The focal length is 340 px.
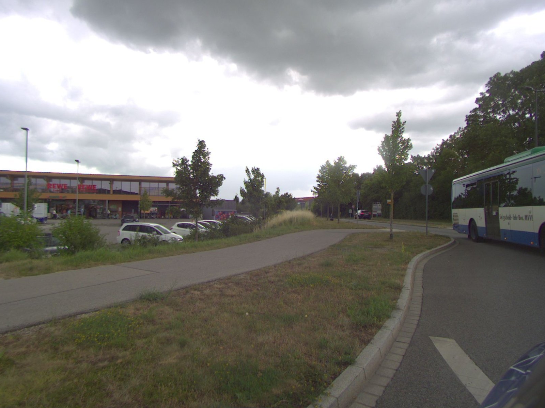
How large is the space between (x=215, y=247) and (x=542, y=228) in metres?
9.69

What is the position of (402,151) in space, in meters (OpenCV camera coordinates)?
(5.22, -2.03, 14.04)

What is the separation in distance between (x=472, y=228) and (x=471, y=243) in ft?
8.33

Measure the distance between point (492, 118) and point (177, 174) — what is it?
36.4 m

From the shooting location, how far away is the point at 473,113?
39.3 m

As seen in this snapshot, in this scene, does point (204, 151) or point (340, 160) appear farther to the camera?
point (340, 160)

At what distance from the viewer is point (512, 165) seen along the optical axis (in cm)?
1194

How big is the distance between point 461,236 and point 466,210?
6.70 feet

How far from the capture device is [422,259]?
964 cm

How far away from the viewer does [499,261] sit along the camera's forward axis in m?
9.14

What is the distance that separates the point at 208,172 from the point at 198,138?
74.5 inches

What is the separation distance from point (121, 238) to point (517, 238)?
2035 centimetres

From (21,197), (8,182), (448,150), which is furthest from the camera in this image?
(8,182)

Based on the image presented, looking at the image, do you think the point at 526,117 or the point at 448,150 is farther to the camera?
the point at 448,150

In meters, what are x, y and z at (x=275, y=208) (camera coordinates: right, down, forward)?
(0.41, 0.70, 49.14)

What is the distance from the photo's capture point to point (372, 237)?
627 inches

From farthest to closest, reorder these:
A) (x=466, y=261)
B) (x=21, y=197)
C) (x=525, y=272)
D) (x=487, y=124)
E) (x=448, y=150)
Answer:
1. (x=448, y=150)
2. (x=487, y=124)
3. (x=21, y=197)
4. (x=466, y=261)
5. (x=525, y=272)

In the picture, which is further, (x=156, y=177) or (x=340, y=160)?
(x=156, y=177)

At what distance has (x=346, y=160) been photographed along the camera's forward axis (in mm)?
31837

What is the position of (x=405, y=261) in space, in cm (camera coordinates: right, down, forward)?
(320, 134, 846)

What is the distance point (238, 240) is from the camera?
13406 mm

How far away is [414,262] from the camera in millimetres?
8534

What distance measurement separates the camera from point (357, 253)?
957 cm
